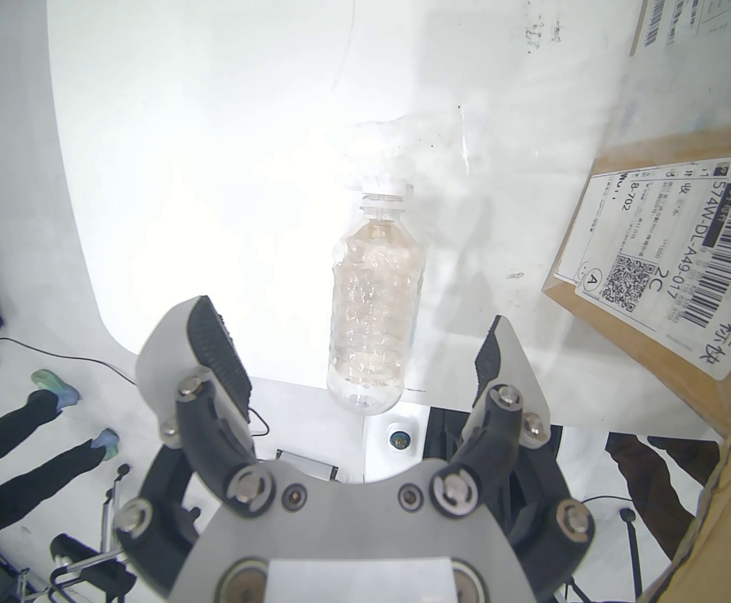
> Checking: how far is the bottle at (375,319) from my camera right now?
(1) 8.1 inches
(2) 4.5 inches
1
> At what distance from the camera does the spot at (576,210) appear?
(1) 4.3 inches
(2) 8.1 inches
2
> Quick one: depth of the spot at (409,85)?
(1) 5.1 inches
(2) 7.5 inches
2
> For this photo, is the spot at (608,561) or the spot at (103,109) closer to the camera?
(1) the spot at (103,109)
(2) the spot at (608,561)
1
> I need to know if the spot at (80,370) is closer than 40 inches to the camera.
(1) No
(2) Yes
1
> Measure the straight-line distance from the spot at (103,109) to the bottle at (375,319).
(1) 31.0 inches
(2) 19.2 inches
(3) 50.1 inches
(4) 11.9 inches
4
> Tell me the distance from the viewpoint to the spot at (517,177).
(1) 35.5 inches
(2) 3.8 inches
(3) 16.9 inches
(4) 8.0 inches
4
